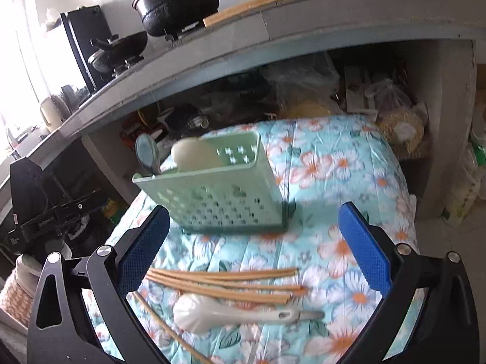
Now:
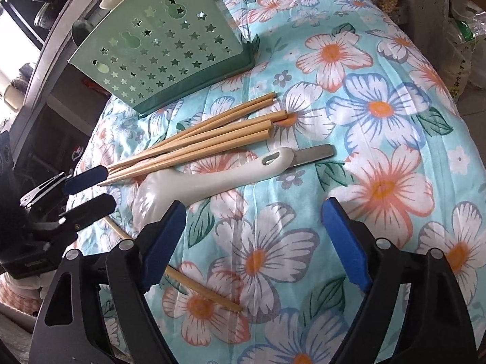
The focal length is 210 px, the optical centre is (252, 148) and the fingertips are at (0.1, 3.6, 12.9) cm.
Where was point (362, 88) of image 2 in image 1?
[354, 281]
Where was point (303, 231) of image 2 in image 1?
[292, 355]
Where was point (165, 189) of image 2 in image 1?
[206, 310]
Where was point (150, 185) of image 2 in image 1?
[193, 302]
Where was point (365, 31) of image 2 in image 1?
[376, 223]
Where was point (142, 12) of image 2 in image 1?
[211, 184]
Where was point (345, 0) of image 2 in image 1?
[372, 176]
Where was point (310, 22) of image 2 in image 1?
[337, 204]
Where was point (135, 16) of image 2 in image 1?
[204, 184]
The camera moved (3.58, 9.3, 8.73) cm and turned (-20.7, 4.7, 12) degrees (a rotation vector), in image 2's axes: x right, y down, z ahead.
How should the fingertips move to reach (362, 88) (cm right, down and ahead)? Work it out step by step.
In image 1: (354, 281)
Lens distortion: too large to triangulate
Depth by eye ≈ 13.4 cm
Right of the camera ≈ 8.1 cm
Down from the camera ≈ -4.4 cm
From the fingertips = (right, down, depth) − fingertips = (8.1, -4.4, 13.4) − (0.1, 3.6, 12.9) = (8.0, -8.0, 0.5) cm
Between the fingers? no
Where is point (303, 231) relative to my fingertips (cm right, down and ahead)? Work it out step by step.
In image 1: (292, 355)
Lens distortion: too large to triangulate
Depth by eye ≈ 11.2 cm
Right of the camera ≈ 3.0 cm
Down from the camera ≈ 4.8 cm
From the fingertips = (right, down, depth) − fingertips = (3.0, 4.8, 11.2) − (0.1, 3.6, 12.9) = (2.9, 1.2, -1.7) cm
Between the fingers? maybe
